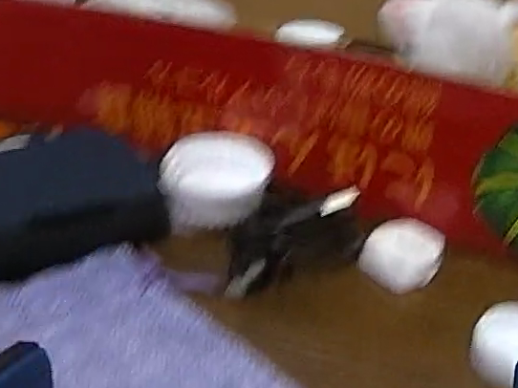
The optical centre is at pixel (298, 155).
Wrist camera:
Query: Output the position of the plush toy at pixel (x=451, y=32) relative to the camera: x, y, z in centimetres, axes x right, y down, z forward.
Result: 7.2, -6.4, 29.9
